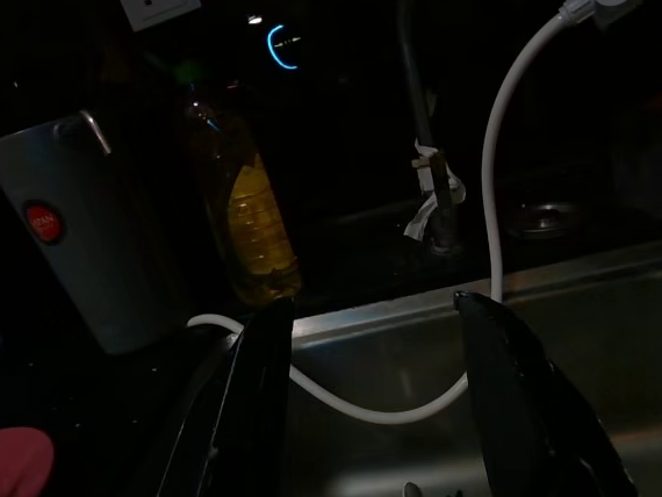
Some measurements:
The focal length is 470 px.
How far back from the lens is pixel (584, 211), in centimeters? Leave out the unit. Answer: 47
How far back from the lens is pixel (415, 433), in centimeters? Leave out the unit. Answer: 49
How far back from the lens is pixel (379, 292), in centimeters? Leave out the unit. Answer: 47
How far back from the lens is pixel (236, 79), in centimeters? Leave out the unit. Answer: 50
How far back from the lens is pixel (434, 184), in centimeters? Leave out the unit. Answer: 42
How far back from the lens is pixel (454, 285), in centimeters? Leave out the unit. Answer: 46
